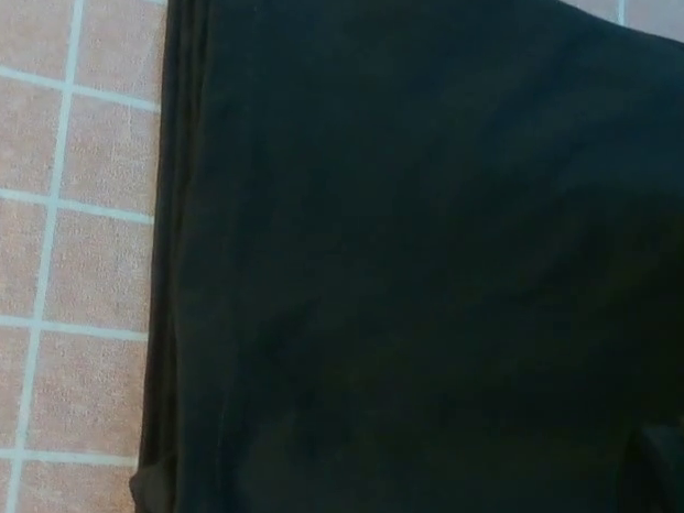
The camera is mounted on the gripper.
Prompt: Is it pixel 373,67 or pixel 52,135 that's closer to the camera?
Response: pixel 52,135

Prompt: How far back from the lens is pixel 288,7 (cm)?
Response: 36.1 cm

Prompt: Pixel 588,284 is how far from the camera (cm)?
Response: 39.3 cm

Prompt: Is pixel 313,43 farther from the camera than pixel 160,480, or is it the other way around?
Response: pixel 313,43

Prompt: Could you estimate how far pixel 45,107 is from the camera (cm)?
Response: 32.2 cm

